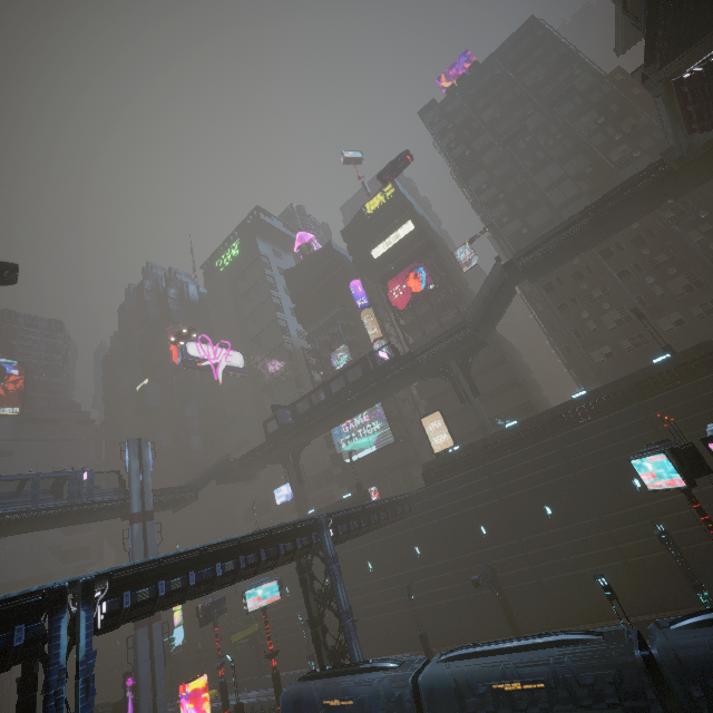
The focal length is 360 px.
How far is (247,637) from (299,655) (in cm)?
668

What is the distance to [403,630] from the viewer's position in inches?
1264

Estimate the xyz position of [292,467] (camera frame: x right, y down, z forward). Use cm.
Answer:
(-860, 1488, 4784)

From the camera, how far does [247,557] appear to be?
60.8ft

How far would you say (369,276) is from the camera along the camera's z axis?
59625mm

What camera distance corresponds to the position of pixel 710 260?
31.8 meters

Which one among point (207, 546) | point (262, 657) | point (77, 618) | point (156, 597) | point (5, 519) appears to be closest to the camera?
point (77, 618)

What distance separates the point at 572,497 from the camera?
87.2ft

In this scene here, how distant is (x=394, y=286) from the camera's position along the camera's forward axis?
5016 centimetres

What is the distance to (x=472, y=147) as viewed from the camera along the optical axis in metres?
49.5

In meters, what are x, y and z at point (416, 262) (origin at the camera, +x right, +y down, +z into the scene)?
(8.16, -12.89, 48.81)

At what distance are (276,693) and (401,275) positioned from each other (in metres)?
44.3

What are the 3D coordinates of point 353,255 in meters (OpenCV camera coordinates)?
(-0.46, -16.72, 59.12)

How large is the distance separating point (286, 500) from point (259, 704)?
1239 inches

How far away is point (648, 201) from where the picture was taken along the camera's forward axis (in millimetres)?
29516

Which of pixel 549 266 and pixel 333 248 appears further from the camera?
pixel 333 248

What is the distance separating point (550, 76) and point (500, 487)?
50198 millimetres

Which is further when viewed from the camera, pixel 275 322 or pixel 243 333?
pixel 243 333

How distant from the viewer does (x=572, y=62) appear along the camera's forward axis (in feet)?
145

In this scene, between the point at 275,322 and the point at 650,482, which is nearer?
the point at 650,482

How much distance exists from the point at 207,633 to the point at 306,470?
2476 centimetres

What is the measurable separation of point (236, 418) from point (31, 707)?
65.1 metres

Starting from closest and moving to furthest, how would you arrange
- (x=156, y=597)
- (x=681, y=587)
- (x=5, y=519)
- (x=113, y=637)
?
1. (x=156, y=597)
2. (x=681, y=587)
3. (x=5, y=519)
4. (x=113, y=637)
